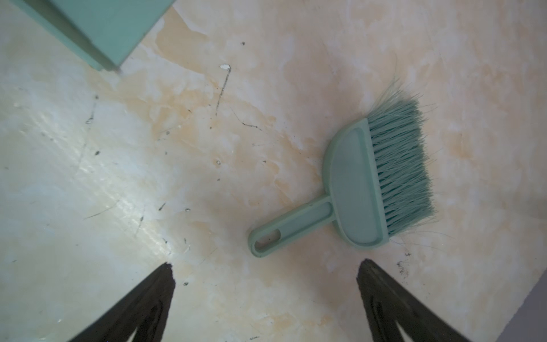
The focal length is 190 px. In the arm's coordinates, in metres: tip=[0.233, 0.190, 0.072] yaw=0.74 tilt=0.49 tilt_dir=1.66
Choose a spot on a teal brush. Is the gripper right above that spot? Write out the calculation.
Teal brush: at (369, 183)
Spot straight below the gripper: (239, 223)
Gap right in the picture ≈ 0.130 m
Gap up in the picture ≈ 0.024 m
Picture right, in the arm's axes = (cos(yaw), sin(yaw)) = (cos(0.74), sin(0.74)) = (0.738, 0.674)
Picture up, in the arm's axes = (-sin(yaw), cos(yaw)) = (-0.674, 0.738)
Move = gap right · picture right + gap up · picture up = 0.130 · (0.738, 0.674) + 0.024 · (-0.674, 0.738) = (0.080, 0.105) m
New position = tip + move = (0.233, 0.190) + (0.080, 0.105) = (0.313, 0.295) m
Length of the move = √(0.080² + 0.105²) = 0.132 m
Lined up (within 0.02 m)? 0.132 ≥ 0.02, so no
